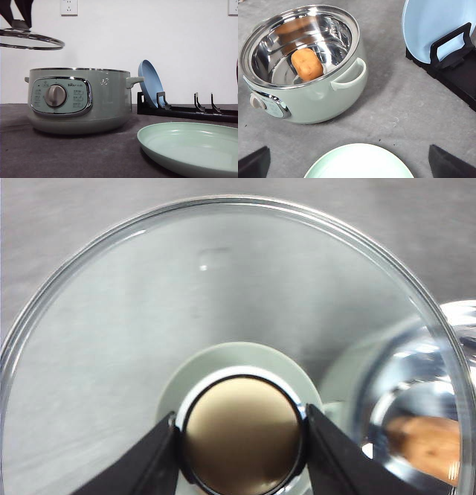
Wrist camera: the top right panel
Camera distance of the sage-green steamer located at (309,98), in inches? Close to 15.9 inches.
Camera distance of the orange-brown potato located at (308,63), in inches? Close to 18.6 inches.
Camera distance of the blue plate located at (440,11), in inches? Close to 19.3 inches.
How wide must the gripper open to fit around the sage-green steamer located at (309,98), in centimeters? My estimate is 22.3 centimeters.
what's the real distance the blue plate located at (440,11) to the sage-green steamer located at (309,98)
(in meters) Roughly 0.329 meters in a straight line.
